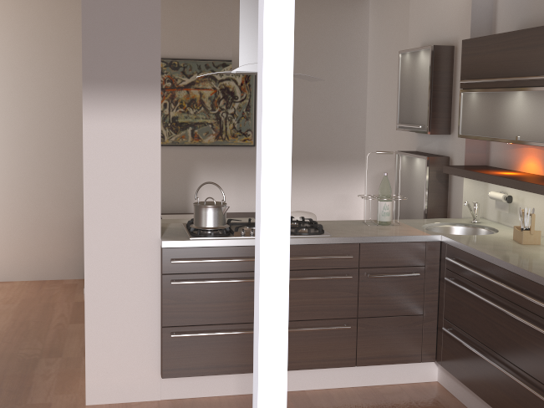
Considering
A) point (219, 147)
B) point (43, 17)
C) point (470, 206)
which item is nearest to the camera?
point (470, 206)

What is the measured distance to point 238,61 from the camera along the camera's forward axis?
4038 mm

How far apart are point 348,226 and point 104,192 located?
4.90ft

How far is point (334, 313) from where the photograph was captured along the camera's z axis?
4183mm

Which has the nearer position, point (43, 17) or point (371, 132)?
point (43, 17)

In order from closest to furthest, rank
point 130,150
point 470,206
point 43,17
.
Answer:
point 130,150 < point 470,206 < point 43,17

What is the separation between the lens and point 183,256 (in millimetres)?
3966

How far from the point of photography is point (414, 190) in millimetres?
5277

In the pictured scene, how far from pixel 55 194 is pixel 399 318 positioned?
3712 mm

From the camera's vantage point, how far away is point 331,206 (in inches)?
286

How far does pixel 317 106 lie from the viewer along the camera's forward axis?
710cm

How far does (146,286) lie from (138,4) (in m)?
1.49

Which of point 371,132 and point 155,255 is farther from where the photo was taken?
point 371,132

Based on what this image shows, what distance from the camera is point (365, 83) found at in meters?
7.16

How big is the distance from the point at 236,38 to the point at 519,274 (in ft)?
6.38

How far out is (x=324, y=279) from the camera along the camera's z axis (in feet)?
13.6

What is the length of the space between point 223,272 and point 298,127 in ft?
10.8

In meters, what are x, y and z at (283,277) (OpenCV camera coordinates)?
(0.01, 0.06, 0.59)

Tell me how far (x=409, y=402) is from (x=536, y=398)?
966 mm

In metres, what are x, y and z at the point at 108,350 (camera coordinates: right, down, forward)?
(-0.88, 0.79, 4.03)

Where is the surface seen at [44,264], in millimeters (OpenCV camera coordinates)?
(-2065, 549, 6780)

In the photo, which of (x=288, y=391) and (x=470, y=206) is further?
(x=470, y=206)

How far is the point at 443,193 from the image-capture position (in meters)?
5.09
